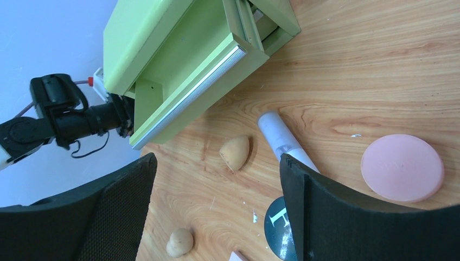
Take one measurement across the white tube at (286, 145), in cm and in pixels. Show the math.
Physical size ≈ 2.9 cm
Edge pixels: (275, 154), (296, 139)
Size in pixels = √((296 - 275)² + (154 - 139)²) = 26 px
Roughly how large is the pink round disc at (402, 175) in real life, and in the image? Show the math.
Physical size ≈ 5.3 cm
Edge pixels: (402, 134), (402, 201)
Size in pixels = 201 - 134 = 67 px
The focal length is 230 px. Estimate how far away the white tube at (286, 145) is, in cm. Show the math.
Distance = focal length × physical size / size in pixels = 230 × 2.9 / 26 = 25.7 cm
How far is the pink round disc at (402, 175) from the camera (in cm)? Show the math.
Distance = focal length × physical size / size in pixels = 230 × 5.3 / 67 = 18.2 cm
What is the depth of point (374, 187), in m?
0.196
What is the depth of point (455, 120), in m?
0.181
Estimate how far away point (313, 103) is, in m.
0.284
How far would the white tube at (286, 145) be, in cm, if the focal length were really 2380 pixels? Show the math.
Distance = focal length × physical size / size in pixels = 2380 × 2.9 / 26 = 265.5 cm
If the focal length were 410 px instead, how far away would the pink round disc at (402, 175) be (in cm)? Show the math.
Distance = focal length × physical size / size in pixels = 410 × 5.3 / 67 = 32.4 cm
